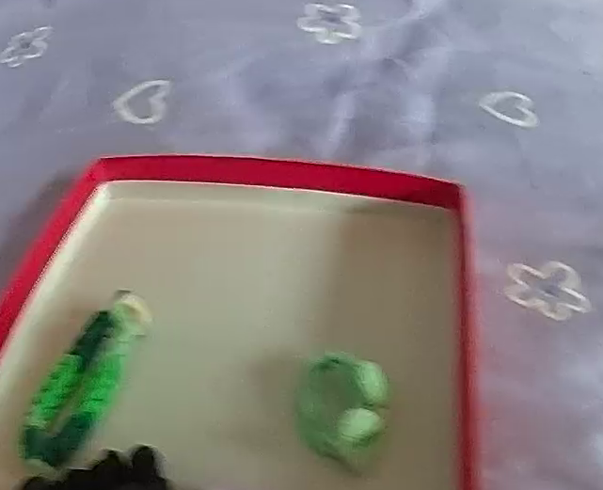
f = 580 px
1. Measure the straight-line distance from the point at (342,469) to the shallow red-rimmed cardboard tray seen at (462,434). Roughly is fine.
5cm
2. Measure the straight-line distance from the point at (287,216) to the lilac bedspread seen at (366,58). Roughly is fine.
15cm
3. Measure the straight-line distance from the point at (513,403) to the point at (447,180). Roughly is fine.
15cm
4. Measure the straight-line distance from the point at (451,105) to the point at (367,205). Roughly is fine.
11cm
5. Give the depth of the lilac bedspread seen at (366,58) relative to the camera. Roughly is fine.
40cm
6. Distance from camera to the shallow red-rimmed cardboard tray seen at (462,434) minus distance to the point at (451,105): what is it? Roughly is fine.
-17cm
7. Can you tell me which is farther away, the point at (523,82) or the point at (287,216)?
The point at (523,82)
